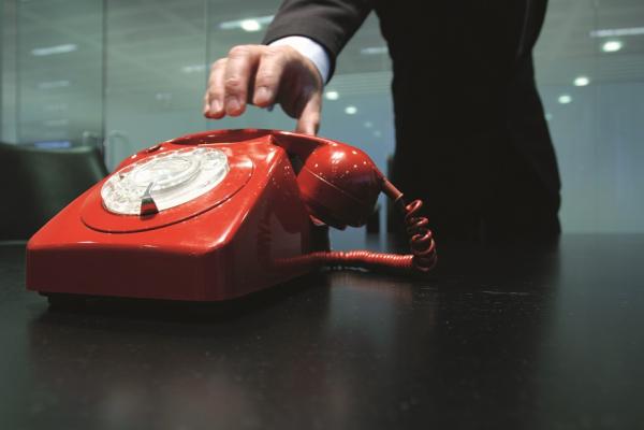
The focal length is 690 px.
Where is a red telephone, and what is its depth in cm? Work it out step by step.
Position in the image: (217, 219)
Endpoints: (27, 248), (416, 200)
Size in pixels = √((416 − 27)² + (248 − 200)²) = 392 px
Actual size ≈ 24.6 cm
Distance from the camera = focal length × actual size ÷ size in pixels = 690 × 24.6 ÷ 392 = 43.3 cm
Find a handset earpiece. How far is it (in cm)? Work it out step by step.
Position in the image: (339, 185)
Endpoints: (316, 148), (365, 223)
Size in pixels = √((365 − 316)² + (223 − 148)²) = 90 px
Actual size ≈ 6.5 cm
Distance from the camera = focal length × actual size ÷ size in pixels = 690 × 6.5 ÷ 90 = 49.8 cm
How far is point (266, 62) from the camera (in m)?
0.613
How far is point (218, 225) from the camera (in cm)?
40.0
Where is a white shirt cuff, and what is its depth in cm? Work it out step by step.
Position in the image: (308, 52)
Endpoints: (282, 38), (330, 67)
Size in pixels = √((330 − 282)² + (67 − 38)²) = 56 px
Actual size ≈ 5.8 cm
Distance from the camera = focal length × actual size ÷ size in pixels = 690 × 5.8 ÷ 56 = 71.5 cm
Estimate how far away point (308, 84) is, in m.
0.705
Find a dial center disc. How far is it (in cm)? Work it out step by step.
Position in the image: (165, 180)
Endpoints: (102, 198), (227, 161)
Size in pixels = √((227 − 102)² + (198 − 161)²) = 130 px
Actual size ≈ 8.5 cm
Distance from the camera = focal length × actual size ÷ size in pixels = 690 × 8.5 ÷ 130 = 45.1 cm
